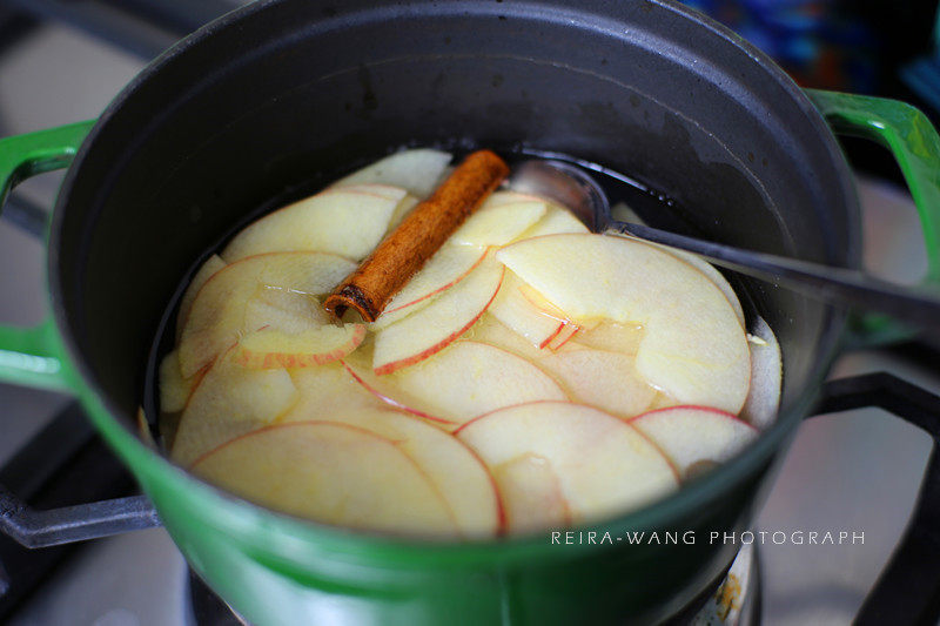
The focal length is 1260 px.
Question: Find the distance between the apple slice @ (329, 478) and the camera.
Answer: Seen from the camera, the apple slice @ (329, 478) lies at a depth of 11.8 in.

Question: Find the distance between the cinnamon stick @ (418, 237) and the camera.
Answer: Seen from the camera, the cinnamon stick @ (418, 237) lies at a depth of 14.4 in.

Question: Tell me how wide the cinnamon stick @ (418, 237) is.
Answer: The estimated width of the cinnamon stick @ (418, 237) is 0.5 in.

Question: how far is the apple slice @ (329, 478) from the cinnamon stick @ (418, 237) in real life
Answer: The straight-line distance between the cinnamon stick @ (418, 237) and the apple slice @ (329, 478) is 3.6 in.

